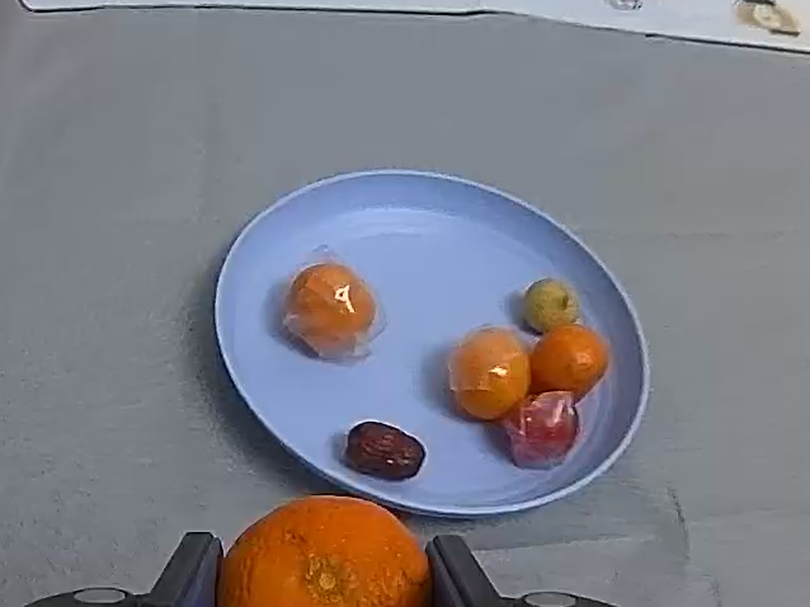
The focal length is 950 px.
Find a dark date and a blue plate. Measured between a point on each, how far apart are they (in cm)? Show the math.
Dark date: at (386, 451), depth ≈ 37.6 cm
Blue plate: at (460, 206), depth ≈ 47.7 cm
Offset in the image plane ≈ 12.0 cm
Depth offset = 47.7 − 37.6 = 10.1 cm
Distance = √(offset in the image plane² + depth offset²) = √(12.0² + 10.1²) = 15.7 cm
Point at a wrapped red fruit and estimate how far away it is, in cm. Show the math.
Position in the image: (542, 428)
Opposite edges: (507, 445), (581, 417)
Size in pixels = √((581 − 507)² + (445 − 417)²) = 79 px
True size ≈ 3.3 cm
Depth = focal length × true size / size in pixels = 950 × 3.3 / 79 = 39.7 cm
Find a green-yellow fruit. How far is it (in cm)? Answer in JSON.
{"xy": [551, 305], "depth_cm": 43.7}
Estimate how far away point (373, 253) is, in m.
0.460
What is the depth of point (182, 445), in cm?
38.6
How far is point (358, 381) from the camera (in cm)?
41.3
